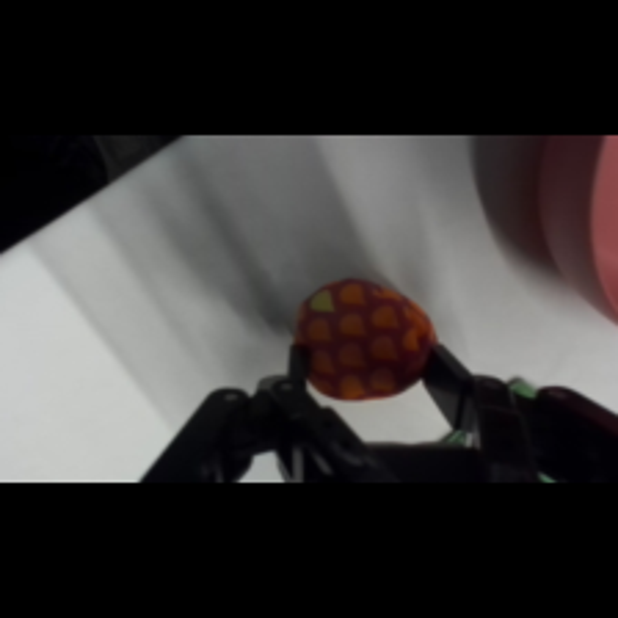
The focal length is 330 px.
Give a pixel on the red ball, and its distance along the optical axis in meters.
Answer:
(362, 340), 0.144 meters

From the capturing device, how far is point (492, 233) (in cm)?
17.6

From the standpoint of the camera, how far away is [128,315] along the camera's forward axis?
0.18 meters

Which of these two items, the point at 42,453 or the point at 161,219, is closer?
the point at 161,219

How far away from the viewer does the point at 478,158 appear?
0.539ft

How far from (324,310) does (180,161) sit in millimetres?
99

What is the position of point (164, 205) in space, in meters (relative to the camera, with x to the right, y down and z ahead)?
(-0.073, -0.054, 0.166)

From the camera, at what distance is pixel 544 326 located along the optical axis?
19.5cm

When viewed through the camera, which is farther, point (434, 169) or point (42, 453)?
point (42, 453)

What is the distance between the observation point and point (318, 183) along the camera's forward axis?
165 millimetres

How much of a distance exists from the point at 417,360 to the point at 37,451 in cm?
23.8

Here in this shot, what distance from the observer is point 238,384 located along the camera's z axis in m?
0.20

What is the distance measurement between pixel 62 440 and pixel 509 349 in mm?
280

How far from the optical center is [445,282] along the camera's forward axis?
0.18m

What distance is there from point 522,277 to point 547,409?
10.2 cm

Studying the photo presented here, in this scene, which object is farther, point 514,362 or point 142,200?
point 514,362

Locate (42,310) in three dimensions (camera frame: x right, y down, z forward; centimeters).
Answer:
(-14.5, -0.2, 18.1)

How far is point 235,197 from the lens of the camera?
166mm
